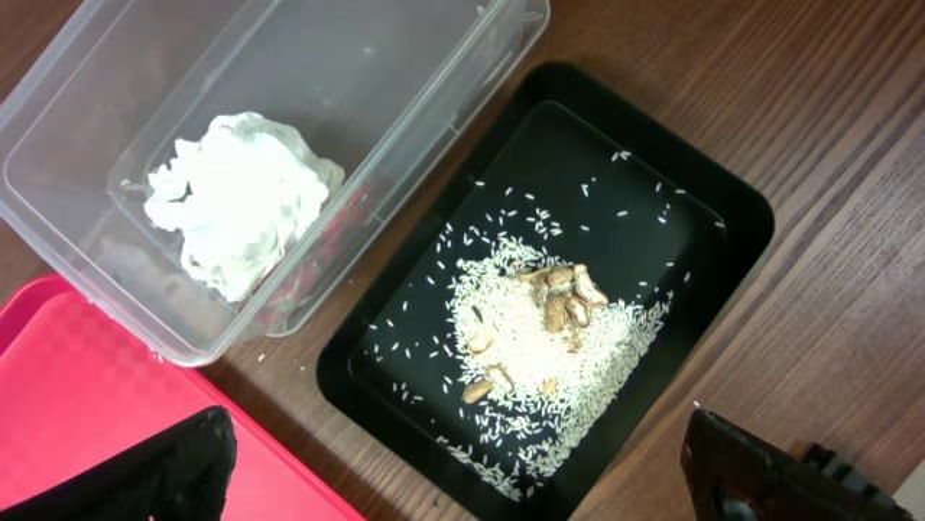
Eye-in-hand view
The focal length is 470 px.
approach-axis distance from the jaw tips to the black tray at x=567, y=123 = 27.6 centimeters
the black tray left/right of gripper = right
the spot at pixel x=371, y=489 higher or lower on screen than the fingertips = lower
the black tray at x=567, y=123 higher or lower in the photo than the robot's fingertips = higher
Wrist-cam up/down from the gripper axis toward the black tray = up
